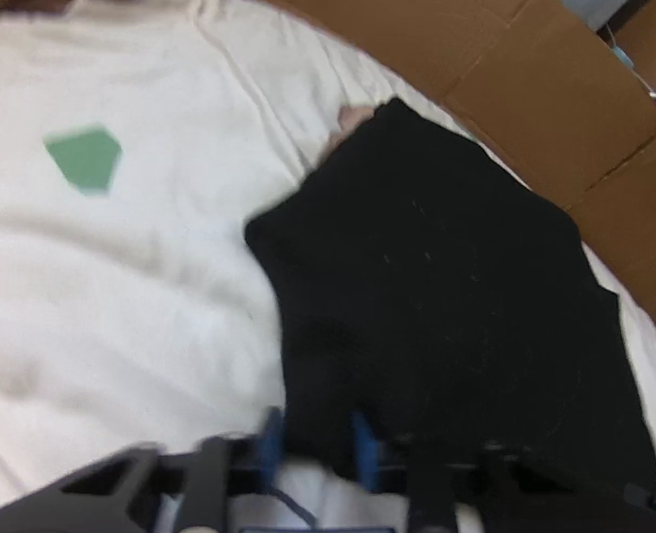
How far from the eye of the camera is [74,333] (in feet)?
0.43

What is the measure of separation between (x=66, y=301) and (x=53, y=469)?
6.6 centimetres

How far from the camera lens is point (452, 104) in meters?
0.47

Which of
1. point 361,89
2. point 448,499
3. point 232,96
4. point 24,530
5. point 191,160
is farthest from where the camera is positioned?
point 361,89

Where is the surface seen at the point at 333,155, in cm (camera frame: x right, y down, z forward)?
(0.3, -6.5, 22.9)

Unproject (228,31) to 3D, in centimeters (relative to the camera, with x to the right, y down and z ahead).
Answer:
(-8.3, -20.9, 30.1)

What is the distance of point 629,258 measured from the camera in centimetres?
43.2

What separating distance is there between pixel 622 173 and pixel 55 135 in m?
0.56

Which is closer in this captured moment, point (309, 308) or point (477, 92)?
point (309, 308)

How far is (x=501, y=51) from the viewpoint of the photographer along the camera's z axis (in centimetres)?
40.1

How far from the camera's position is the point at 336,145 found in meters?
0.24

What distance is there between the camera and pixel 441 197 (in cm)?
23.7

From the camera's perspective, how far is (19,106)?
0.561 ft

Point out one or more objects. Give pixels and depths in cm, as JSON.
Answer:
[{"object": "black knit garment", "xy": [429, 279], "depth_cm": 19.5}]

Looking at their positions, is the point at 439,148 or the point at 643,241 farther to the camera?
the point at 643,241

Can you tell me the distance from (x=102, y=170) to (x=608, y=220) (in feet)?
1.78

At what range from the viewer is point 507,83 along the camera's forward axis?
419mm

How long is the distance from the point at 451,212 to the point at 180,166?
0.16 metres
